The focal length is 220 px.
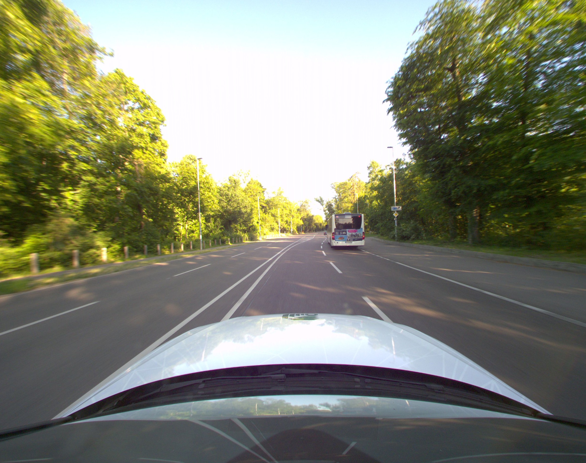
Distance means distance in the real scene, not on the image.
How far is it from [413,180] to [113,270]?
28.9 metres

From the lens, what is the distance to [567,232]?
9326 millimetres

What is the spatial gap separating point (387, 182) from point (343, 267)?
22861 millimetres

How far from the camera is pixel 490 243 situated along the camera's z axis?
14.4 m

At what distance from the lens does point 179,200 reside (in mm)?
25294

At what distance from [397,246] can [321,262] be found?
11735mm

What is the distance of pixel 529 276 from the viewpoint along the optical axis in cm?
706

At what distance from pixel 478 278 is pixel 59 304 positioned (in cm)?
1136

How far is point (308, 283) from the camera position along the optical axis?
644cm

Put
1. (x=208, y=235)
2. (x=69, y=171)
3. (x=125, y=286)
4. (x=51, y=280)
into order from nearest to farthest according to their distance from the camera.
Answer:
(x=125, y=286) < (x=51, y=280) < (x=69, y=171) < (x=208, y=235)

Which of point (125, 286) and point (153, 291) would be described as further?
point (125, 286)

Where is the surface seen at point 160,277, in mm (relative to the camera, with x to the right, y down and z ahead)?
(-4945, 1689, 7949)

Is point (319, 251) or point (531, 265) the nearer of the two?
point (531, 265)

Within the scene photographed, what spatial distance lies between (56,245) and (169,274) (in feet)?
28.2

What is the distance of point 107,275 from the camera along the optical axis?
8820 mm

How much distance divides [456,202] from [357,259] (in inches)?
375

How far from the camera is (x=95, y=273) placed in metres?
8.91

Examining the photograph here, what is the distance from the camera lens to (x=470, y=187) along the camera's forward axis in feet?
43.9

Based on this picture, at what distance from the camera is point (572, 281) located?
6200 millimetres

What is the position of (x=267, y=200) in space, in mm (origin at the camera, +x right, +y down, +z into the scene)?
(-10632, -10681, 79372)

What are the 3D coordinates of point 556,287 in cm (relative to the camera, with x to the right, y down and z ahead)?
(673, 145, 568)

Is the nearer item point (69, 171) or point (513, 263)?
point (513, 263)

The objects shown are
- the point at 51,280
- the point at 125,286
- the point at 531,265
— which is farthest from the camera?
the point at 531,265
